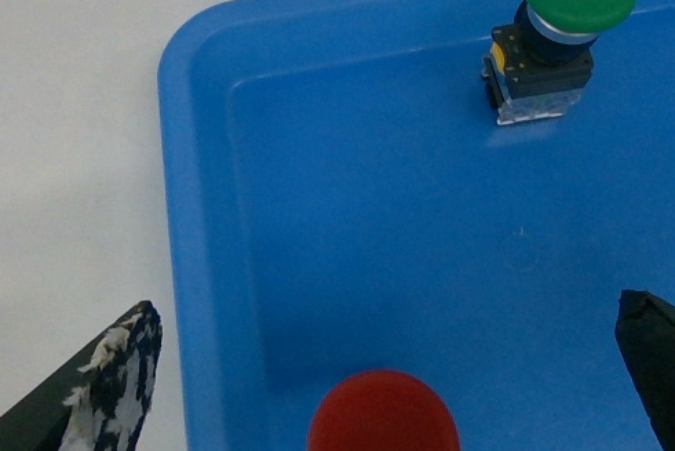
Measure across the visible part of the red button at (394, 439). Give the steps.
Real span ≈ 3.6 cm
Endpoints: (309, 439), (459, 439)
Span in pixels = 459 − 309 = 150 px
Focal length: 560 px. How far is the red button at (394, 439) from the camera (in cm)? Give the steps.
Depth = focal length × real span ÷ span in pixels = 560 × 3.6 ÷ 150 = 13.4 cm
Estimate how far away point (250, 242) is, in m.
0.227
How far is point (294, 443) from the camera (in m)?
0.198
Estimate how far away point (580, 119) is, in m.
0.246
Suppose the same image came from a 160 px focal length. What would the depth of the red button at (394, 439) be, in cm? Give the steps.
Depth = focal length × real span ÷ span in pixels = 160 × 3.6 ÷ 150 = 3.8 cm
